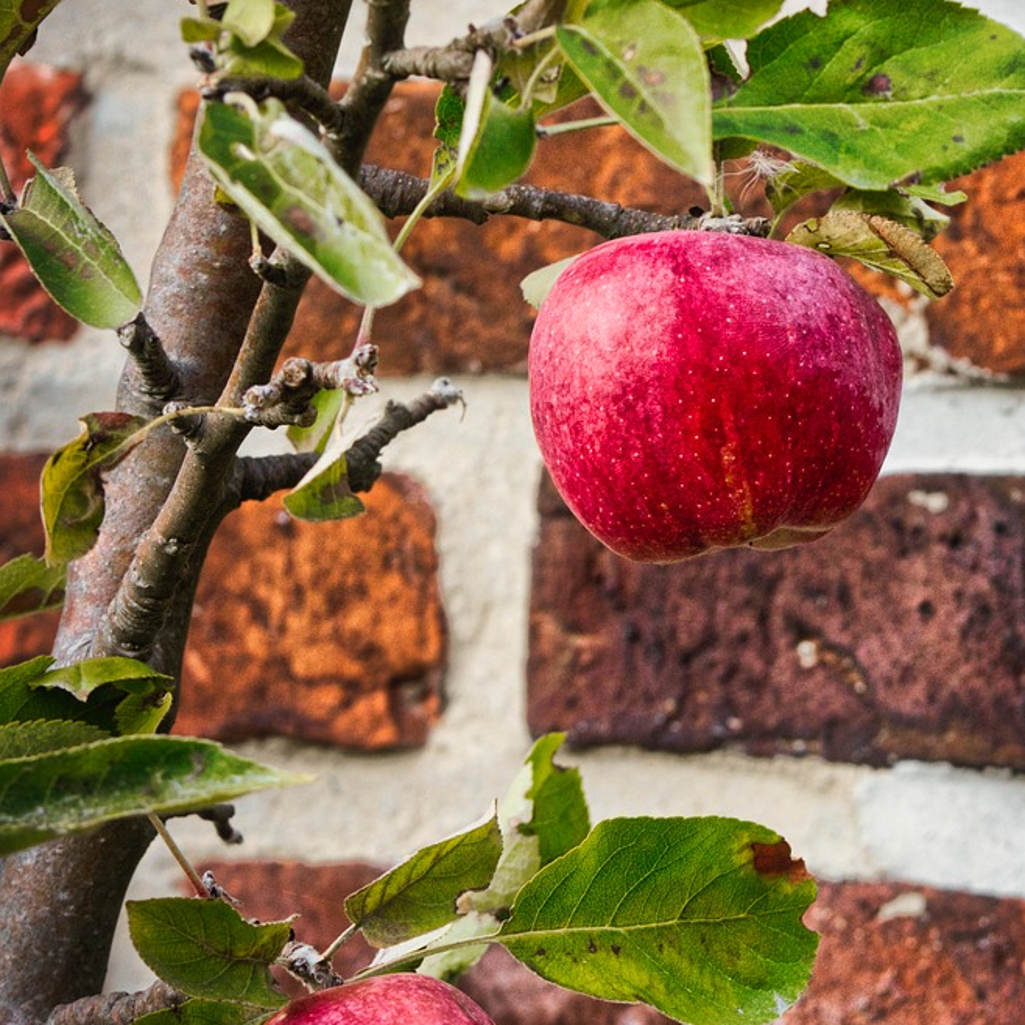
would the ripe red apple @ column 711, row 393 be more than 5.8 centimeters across Yes
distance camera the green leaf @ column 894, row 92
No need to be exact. Approximately 57 centimeters.
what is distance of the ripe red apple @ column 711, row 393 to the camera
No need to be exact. I'd estimate 60 centimeters.
